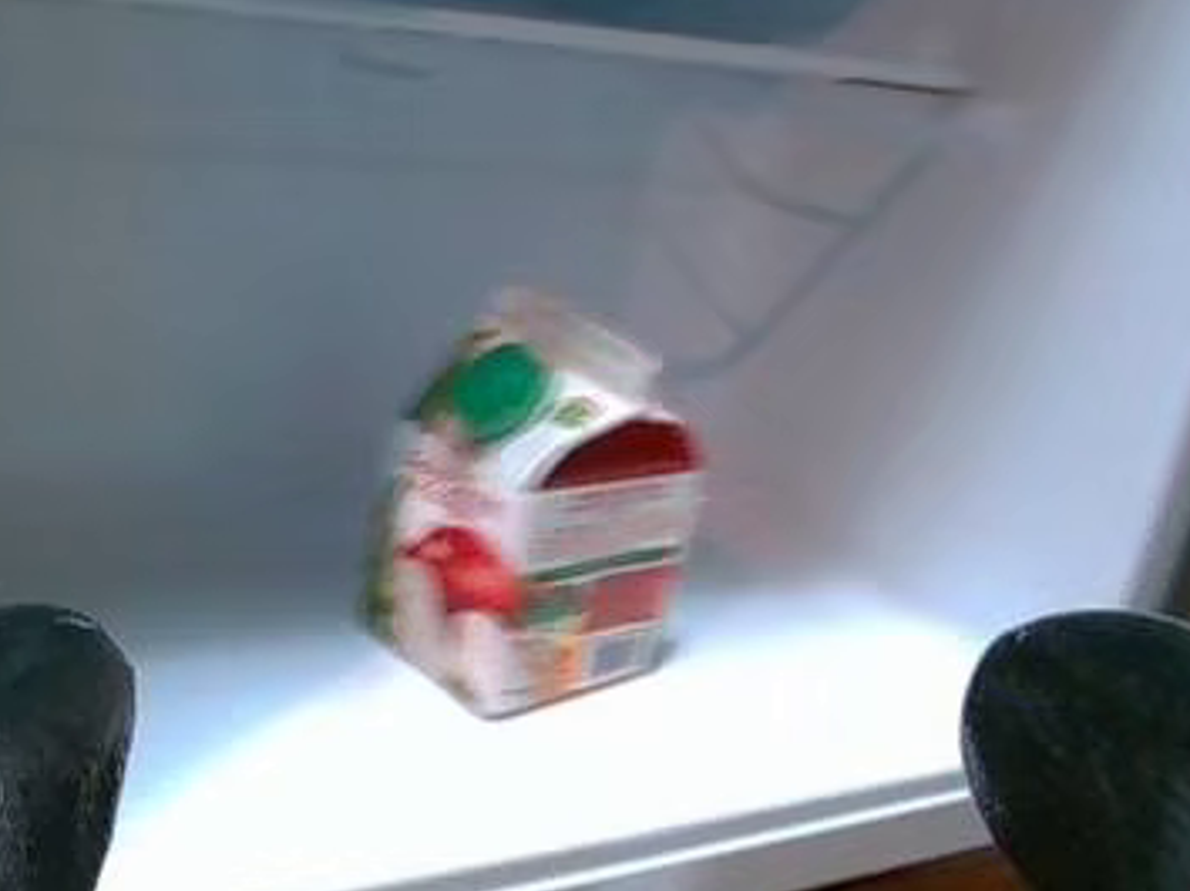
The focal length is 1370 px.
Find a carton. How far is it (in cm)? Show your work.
Position in the image: (532, 522)
Endpoints: (484, 710), (587, 320)
Size in pixels = sqrt((587 - 484)^2 + (710 - 320)^2) = 403 px
True size: about 11.5 cm
Depth = focal length * true size / size in pixels = 1370 * 11.5 / 403 = 39.1 cm
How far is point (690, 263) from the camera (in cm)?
52.8
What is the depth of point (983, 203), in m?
0.444
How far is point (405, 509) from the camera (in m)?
0.400
